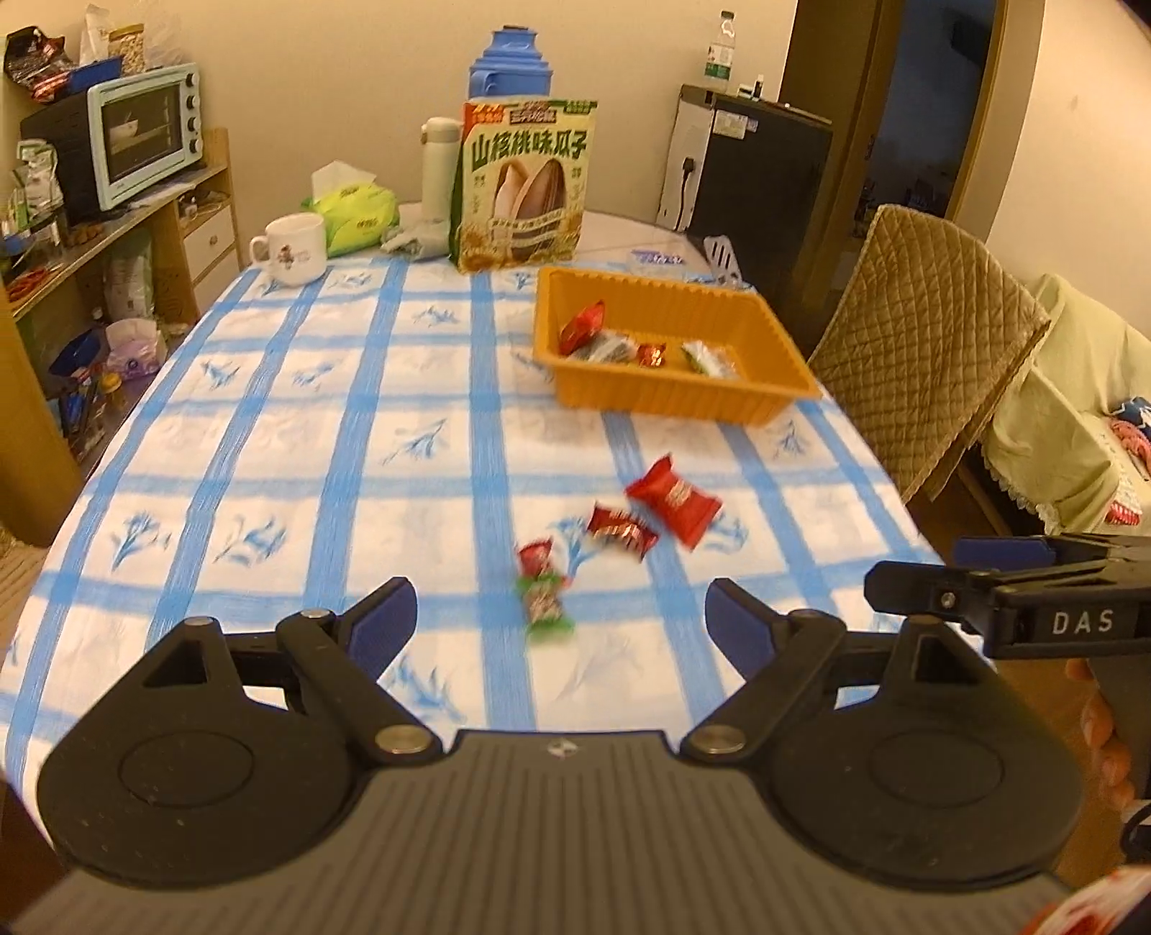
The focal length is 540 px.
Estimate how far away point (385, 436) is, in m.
0.446
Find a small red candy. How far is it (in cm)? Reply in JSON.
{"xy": [685, 508], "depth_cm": 39.4}
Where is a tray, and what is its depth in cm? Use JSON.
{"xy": [649, 310], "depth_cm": 61.4}
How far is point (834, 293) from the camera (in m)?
2.984
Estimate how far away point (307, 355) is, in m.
0.523
